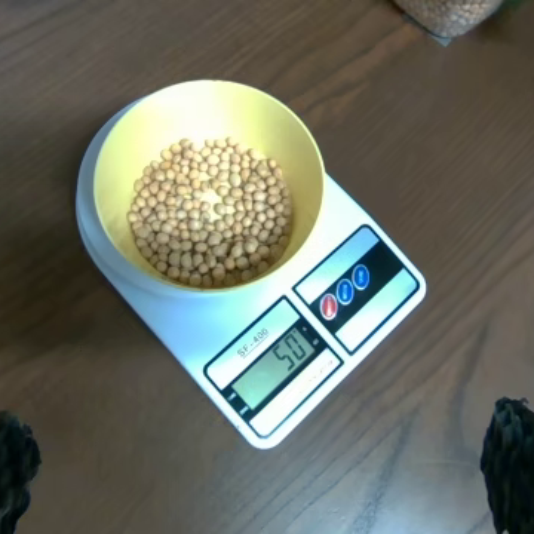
Straight-line range from the fingertips to the scale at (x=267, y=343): 19.5 centimetres.
The gap from the gripper tips to the bowl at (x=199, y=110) is around 22.8 centimetres.
